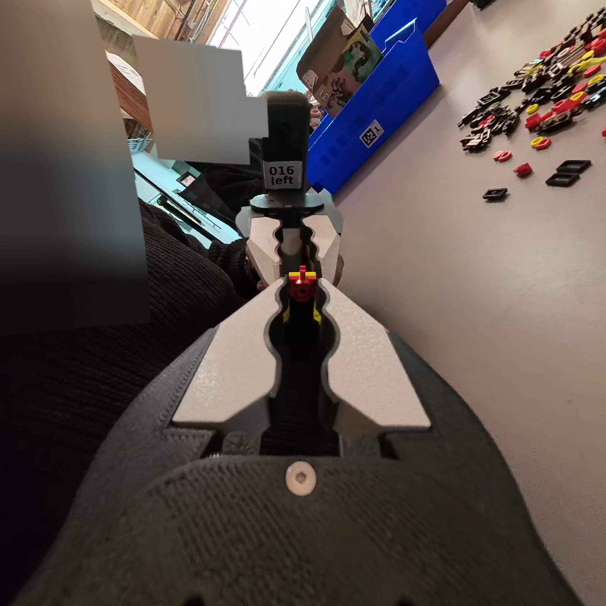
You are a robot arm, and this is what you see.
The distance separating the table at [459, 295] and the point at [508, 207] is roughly 8.2 cm.
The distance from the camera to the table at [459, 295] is 18.8 cm.
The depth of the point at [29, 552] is 11.3 cm.
